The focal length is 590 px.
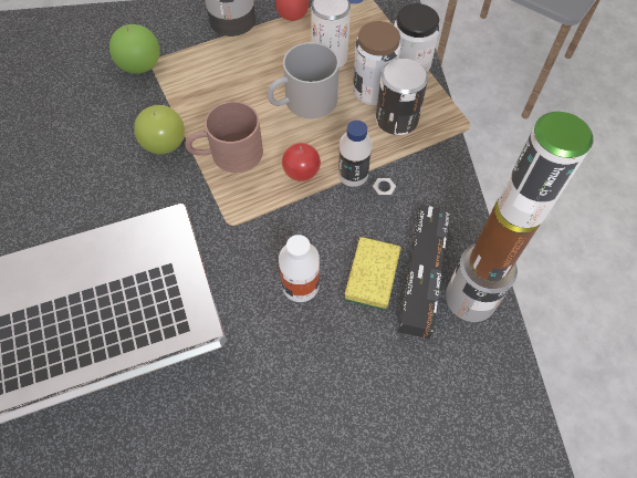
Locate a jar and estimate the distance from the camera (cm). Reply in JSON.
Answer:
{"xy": [418, 32], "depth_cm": 97.1}

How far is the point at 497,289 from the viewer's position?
0.747 metres

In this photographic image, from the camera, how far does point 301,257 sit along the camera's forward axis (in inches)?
29.93

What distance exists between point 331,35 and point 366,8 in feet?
0.666

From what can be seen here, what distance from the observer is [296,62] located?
3.314 ft

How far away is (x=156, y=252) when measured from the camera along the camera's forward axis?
881 mm

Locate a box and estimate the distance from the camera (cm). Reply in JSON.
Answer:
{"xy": [424, 272], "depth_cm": 84.0}

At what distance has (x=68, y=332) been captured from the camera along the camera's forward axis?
823 mm

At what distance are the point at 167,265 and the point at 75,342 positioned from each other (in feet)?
0.524

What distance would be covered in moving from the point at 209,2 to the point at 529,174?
28.85 inches

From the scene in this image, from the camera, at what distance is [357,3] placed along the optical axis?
1.157 metres

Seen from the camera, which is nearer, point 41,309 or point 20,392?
point 20,392

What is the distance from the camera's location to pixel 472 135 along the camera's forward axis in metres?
2.120

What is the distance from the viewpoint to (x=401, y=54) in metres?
1.020

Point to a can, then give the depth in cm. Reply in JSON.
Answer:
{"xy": [499, 247], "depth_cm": 67.5}

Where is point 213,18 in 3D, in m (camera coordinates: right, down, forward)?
(-0.192, -0.406, 1.087)

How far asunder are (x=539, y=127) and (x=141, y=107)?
2.372 feet

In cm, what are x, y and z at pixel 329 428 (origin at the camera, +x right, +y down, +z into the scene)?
(1.4, 24.5, 77.2)

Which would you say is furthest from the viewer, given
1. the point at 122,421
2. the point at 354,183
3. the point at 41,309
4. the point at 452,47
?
the point at 452,47
